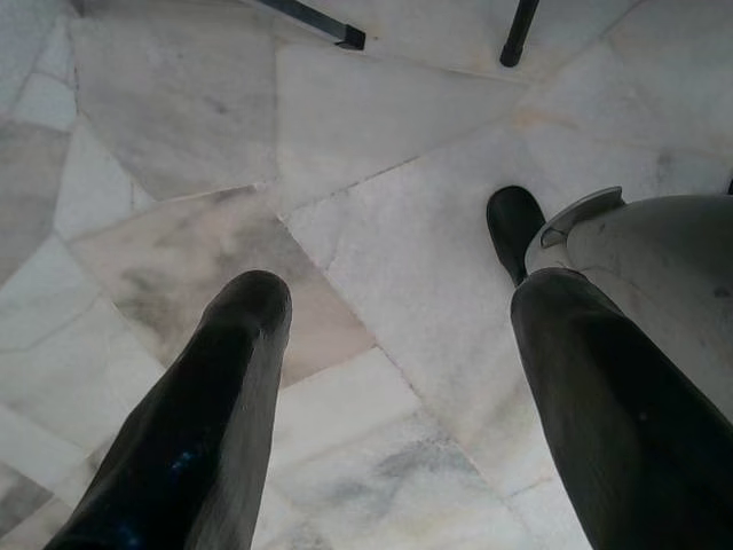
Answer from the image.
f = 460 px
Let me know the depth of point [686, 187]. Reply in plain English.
The camera is separated from point [686, 187] by 53.7 centimeters.
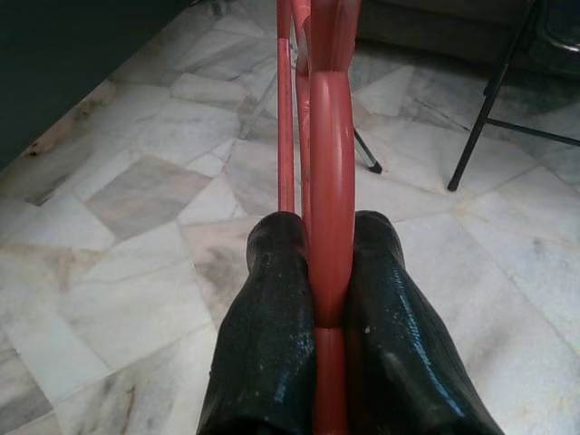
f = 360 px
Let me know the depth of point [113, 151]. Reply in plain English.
The camera is separated from point [113, 151] by 101.9 centimeters.
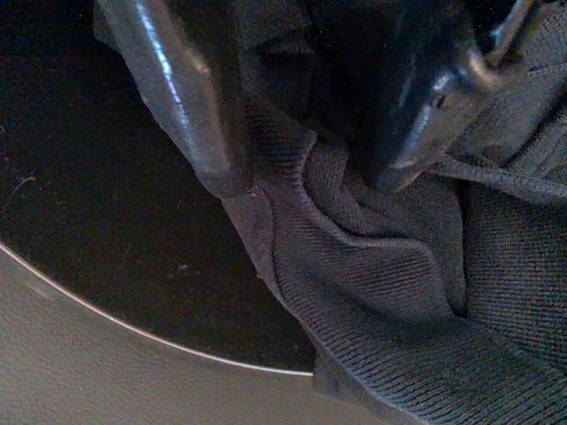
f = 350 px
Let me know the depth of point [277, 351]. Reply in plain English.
The camera is separated from point [277, 351] by 14.7 centimeters.
